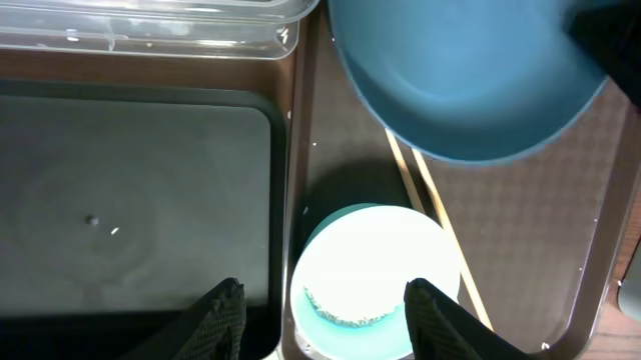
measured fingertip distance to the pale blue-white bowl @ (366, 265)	0.177 m
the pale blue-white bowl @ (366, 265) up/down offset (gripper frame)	down by 0.107 m
